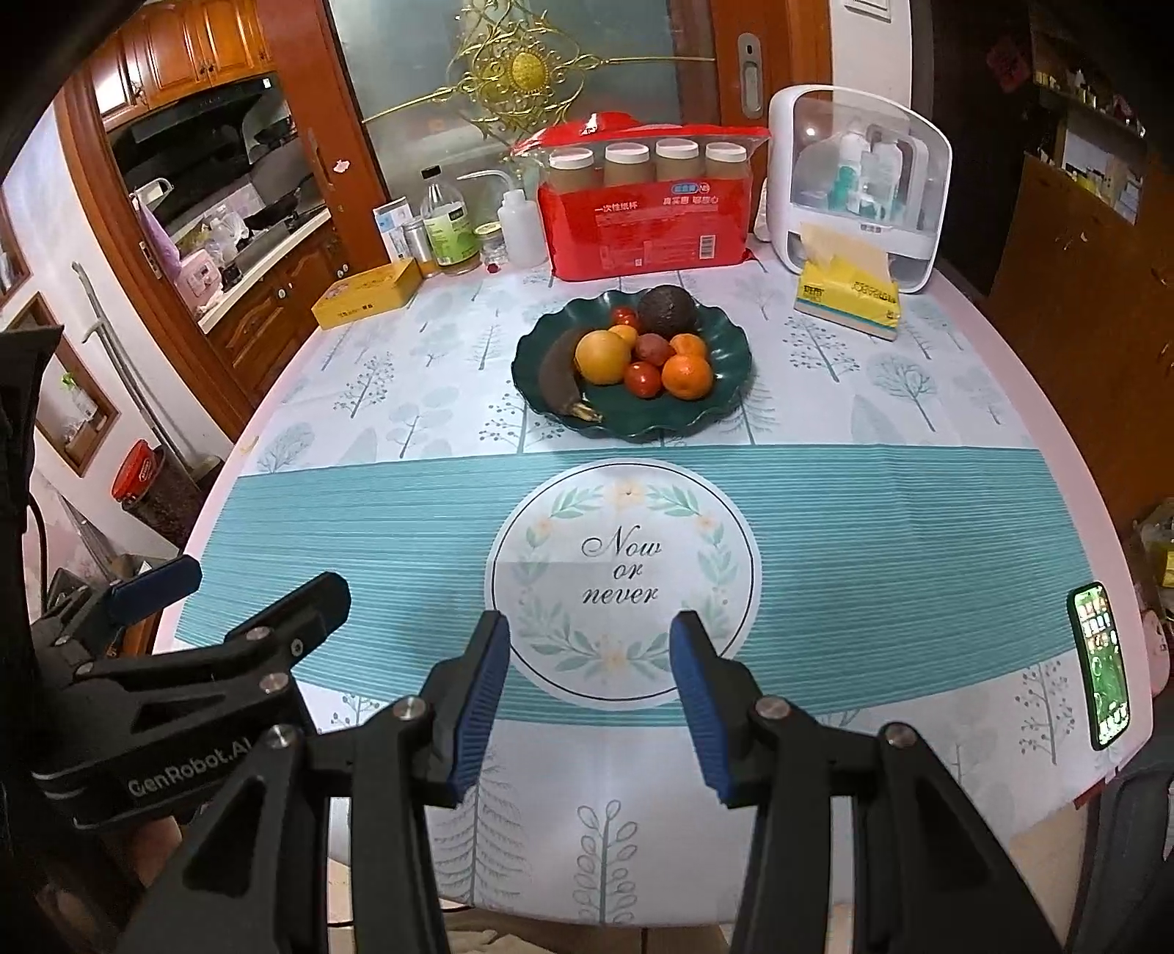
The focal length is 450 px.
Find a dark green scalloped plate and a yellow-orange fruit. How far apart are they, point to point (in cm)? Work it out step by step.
Dark green scalloped plate: at (660, 416), depth ≈ 39.7 cm
Yellow-orange fruit: at (602, 357), depth ≈ 39.9 cm
Gap in the image plane ≈ 7.7 cm
Depth gap = 39.9 - 39.7 = 0.2 cm
Distance = √(gap in the image plane² + depth gap²) = √(7.7² + 0.2²) = 7.7 cm
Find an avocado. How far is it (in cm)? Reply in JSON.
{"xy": [666, 309], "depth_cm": 42.0}
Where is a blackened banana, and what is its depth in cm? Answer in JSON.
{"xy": [555, 375], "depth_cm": 40.3}
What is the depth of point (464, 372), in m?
0.48
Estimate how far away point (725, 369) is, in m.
0.40
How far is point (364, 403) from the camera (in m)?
0.49
